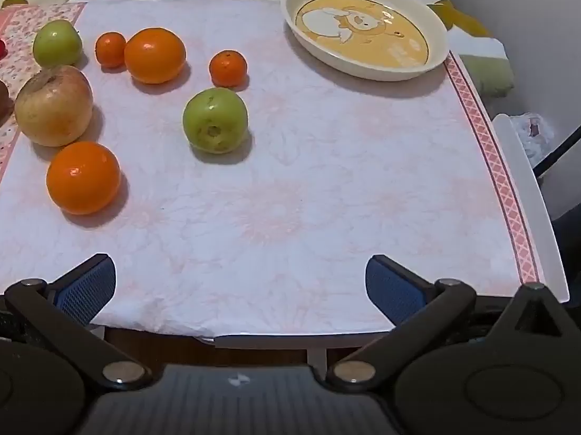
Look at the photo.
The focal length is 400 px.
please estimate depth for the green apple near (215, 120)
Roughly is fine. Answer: 30 cm.
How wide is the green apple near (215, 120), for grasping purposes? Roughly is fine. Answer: 5 cm.
